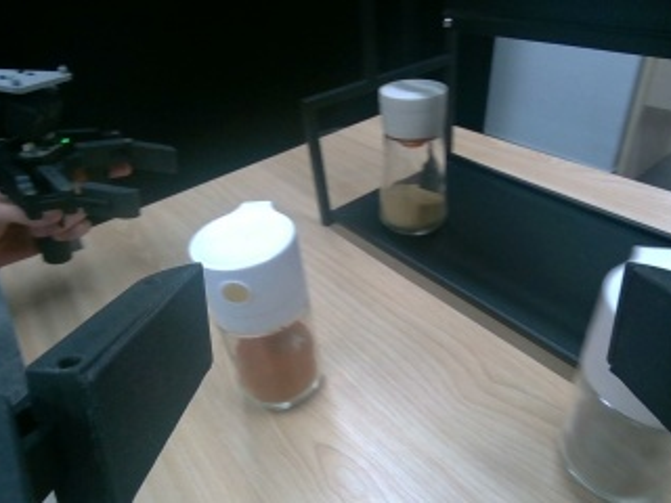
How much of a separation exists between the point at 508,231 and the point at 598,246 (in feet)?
0.281

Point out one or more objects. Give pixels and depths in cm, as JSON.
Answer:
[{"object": "two-tier black metal rack", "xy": [512, 246], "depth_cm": 43.8}]

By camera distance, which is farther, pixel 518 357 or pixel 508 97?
pixel 508 97

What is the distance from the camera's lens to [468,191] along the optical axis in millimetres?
535

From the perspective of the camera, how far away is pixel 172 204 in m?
0.627

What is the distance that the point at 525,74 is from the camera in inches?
66.85

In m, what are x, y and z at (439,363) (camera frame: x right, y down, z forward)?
(0.081, 0.087, 0.349)

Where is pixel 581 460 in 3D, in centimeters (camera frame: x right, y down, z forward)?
(14.1, 11.9, 24.9)

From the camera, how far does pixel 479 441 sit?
0.292m

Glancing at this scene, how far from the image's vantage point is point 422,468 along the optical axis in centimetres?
28.3

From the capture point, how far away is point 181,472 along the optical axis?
1.012 ft

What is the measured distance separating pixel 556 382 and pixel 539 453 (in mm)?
60

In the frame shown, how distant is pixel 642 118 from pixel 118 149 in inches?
66.22

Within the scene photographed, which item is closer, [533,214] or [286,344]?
[286,344]

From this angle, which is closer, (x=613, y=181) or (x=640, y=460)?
(x=640, y=460)

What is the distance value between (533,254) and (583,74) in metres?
1.438

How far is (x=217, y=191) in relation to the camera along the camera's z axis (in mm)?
637

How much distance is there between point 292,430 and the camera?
1.056ft
